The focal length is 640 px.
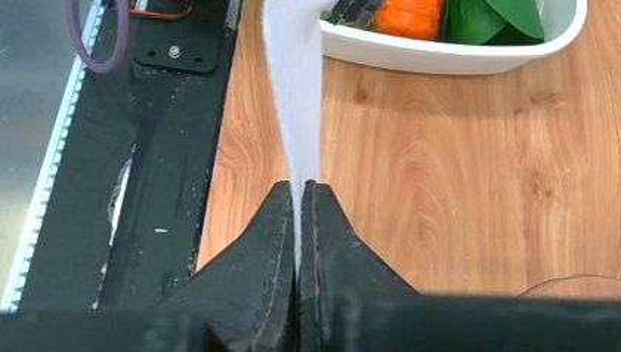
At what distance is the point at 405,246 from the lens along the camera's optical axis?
0.508 m

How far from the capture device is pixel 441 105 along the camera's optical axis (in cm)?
55.7

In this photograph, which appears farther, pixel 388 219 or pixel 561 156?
pixel 561 156

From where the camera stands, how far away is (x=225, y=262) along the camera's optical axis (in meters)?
0.098

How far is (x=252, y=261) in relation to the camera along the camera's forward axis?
0.099 meters

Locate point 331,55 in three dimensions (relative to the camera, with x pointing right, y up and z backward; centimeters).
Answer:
(1.8, 10.2, -53.0)

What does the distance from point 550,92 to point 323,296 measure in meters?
0.542

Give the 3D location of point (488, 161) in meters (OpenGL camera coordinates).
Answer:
(0.152, 0.013, -0.542)

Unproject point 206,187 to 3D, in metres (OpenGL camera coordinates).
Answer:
(-0.083, -0.008, -0.507)

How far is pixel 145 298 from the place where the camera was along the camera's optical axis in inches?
18.47

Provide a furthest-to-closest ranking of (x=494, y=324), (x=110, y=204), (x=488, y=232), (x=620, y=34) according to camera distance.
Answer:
(x=620, y=34) > (x=488, y=232) > (x=110, y=204) > (x=494, y=324)

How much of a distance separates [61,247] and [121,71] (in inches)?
6.05

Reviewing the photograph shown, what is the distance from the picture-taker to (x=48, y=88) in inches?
20.37

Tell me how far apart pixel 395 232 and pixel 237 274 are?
427 mm

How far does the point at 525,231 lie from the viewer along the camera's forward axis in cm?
52.3

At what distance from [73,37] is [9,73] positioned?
0.059 meters

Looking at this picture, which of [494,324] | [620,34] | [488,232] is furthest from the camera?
[620,34]

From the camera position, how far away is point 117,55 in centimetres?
52.7

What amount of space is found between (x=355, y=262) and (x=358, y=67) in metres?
0.476

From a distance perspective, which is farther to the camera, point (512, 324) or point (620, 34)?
point (620, 34)

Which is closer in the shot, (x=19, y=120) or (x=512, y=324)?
(x=512, y=324)

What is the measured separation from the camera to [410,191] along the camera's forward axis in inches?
20.66

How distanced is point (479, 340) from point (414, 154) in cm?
51.0
